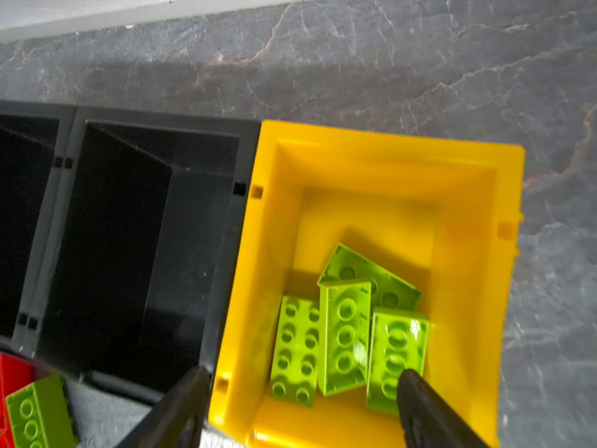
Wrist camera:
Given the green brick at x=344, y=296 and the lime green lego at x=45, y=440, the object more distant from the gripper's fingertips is the lime green lego.
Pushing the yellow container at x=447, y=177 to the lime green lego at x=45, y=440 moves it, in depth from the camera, farther
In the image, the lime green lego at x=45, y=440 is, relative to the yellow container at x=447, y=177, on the left.
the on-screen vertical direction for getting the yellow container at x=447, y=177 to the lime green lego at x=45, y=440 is down
